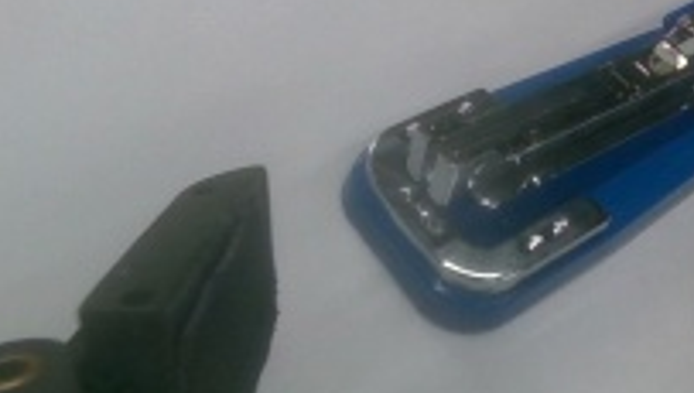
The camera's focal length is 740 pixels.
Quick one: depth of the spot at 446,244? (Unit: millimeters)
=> 173
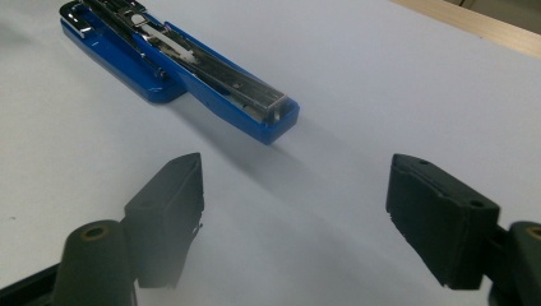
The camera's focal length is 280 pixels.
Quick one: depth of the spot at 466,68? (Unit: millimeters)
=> 219
